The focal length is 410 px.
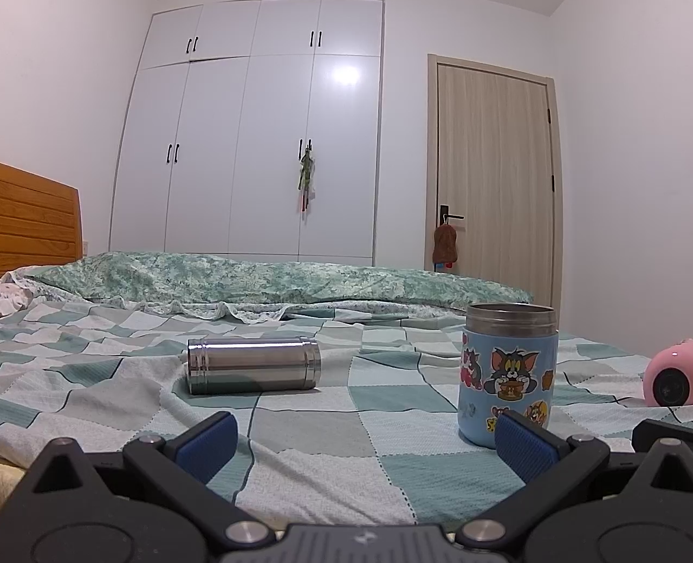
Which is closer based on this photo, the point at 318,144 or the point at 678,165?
the point at 678,165

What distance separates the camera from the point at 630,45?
1493mm

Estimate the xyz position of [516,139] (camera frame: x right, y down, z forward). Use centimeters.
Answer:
(108.3, -94.0, 234.9)

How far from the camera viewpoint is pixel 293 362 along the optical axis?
44.3 centimetres

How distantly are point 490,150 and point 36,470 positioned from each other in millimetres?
2628

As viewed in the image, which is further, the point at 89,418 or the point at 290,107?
the point at 290,107

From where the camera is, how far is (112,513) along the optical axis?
0.055 meters

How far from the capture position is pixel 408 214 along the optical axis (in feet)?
7.648

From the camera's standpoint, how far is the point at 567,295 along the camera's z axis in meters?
2.331

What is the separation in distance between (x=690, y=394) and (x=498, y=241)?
7.106 ft

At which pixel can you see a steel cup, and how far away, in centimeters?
(253, 365), 42.5 centimeters

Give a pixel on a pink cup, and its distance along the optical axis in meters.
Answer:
(681, 371), 0.298 meters

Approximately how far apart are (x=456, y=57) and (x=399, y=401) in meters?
2.622

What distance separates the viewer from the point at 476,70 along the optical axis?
234.7 cm

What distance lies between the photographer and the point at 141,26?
223.3 centimetres

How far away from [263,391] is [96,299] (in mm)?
946

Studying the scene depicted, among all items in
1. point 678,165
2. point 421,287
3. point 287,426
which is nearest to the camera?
point 287,426

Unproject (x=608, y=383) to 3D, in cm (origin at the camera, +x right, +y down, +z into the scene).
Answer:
(34.3, 12.8, 43.8)

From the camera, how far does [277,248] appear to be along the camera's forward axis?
2318mm

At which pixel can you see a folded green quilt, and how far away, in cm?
(281,278), 120.9 cm
